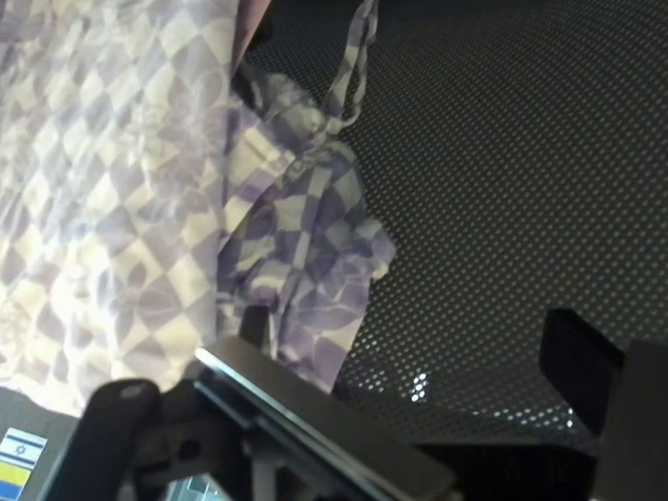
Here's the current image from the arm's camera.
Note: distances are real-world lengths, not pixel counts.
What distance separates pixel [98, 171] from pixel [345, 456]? Around 149 millimeters.
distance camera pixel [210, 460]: The depth is 112 millimeters.
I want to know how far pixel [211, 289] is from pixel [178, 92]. Looks like 70 millimeters.
